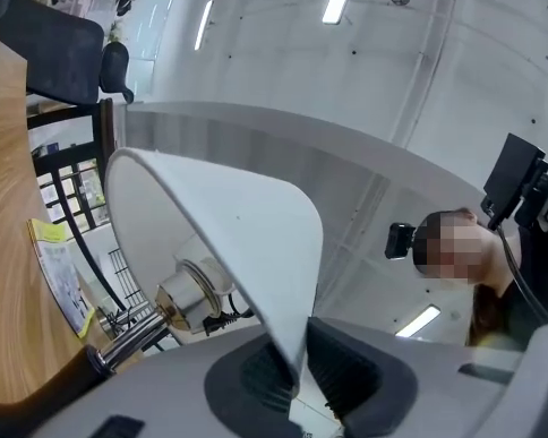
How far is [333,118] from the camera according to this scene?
2283 mm

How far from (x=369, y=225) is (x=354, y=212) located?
29.8 centimetres

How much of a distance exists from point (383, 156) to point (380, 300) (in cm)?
257.3

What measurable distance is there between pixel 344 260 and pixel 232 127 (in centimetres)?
358.2

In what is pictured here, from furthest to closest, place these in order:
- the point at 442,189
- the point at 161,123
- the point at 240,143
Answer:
the point at 161,123, the point at 240,143, the point at 442,189

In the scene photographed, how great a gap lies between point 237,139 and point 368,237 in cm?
326.7

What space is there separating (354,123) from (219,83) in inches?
140.97

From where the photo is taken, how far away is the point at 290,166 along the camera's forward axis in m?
3.014

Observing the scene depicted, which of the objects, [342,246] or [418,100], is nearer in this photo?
[418,100]

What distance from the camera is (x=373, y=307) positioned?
251.1 centimetres

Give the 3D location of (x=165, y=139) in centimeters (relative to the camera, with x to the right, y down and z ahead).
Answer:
(-337.1, -247.6, 478.0)

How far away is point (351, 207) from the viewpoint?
7.918ft

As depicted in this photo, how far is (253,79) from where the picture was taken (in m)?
3.030

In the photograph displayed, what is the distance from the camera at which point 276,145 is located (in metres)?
3.077

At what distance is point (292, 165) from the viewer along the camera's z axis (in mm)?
2970

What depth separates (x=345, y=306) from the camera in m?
2.898

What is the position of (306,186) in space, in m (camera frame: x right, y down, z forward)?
(0.547, -0.573, 2.896)

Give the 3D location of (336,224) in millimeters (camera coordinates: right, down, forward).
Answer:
(1014, 83, 2643)

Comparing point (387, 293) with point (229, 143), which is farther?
point (229, 143)

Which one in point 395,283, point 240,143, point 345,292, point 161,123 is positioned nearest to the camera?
point 395,283

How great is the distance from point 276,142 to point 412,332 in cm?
384.6

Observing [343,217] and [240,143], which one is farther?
[240,143]

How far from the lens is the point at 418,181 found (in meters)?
0.833
